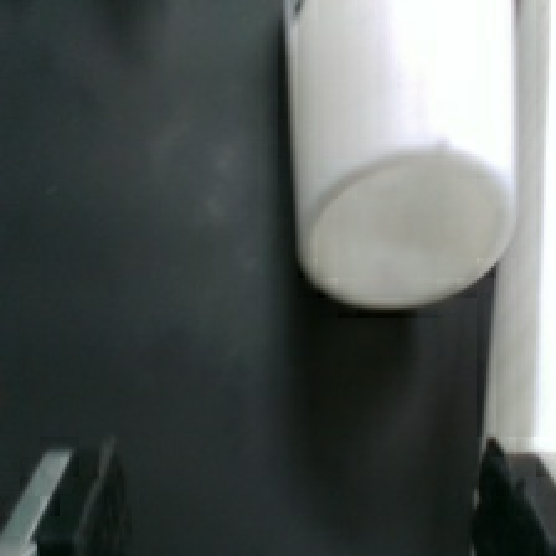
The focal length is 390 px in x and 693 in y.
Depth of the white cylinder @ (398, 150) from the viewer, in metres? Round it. In camera coordinates, the white cylinder @ (398, 150) has a depth of 0.09 m.
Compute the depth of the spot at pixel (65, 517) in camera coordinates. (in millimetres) The spot at pixel (65, 517) sits 68 mm from the camera.
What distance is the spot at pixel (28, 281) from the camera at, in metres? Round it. The spot at pixel (28, 281) appears at a camera distance of 0.14 m.
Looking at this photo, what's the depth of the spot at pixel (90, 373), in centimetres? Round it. From where the picture was taken, the spot at pixel (90, 373) is about 13 cm away.
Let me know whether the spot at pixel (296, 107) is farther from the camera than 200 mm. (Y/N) N
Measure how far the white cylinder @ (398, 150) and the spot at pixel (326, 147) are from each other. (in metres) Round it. The actual distance between the white cylinder @ (398, 150) and the spot at pixel (326, 147) is close to 0.02 m.
